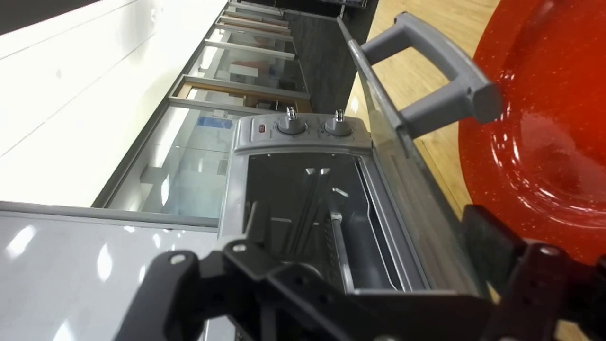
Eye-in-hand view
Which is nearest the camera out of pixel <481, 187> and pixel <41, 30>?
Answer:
Pixel <481, 187> is nearer the lens.
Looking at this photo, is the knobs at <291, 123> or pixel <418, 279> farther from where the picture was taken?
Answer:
The knobs at <291, 123> lie farther out.
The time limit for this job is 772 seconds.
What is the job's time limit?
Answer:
772 seconds
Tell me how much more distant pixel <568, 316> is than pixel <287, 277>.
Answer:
That's about 2.4 centimetres.
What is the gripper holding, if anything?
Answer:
The gripper doesn't appear to be holding anything.
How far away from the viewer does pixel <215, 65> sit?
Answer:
Roughly 632.8 centimetres from the viewpoint.
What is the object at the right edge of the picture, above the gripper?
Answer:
A shiny red plate
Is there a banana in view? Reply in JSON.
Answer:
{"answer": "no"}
